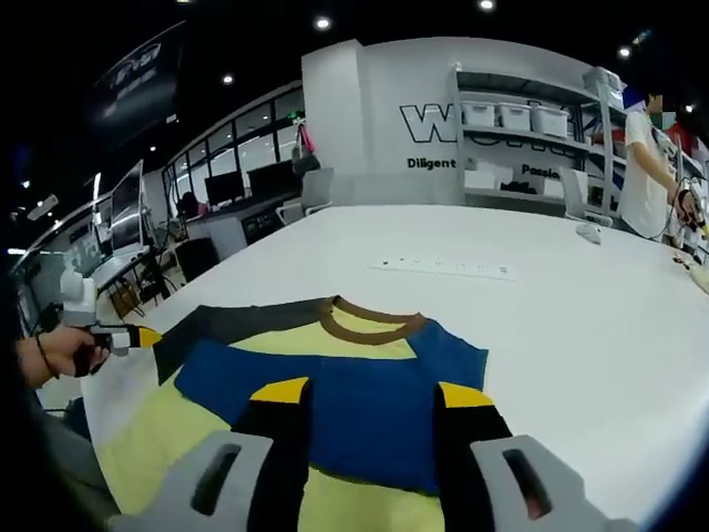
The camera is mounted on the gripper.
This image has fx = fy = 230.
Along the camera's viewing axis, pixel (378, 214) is 0.837m out.
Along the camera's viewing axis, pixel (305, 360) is 0.237m out.
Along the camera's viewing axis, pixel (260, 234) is 2.076m out.
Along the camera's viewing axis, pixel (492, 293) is 0.319m out.
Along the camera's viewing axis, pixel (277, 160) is 3.267m out.
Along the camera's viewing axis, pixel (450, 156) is 2.168m out.
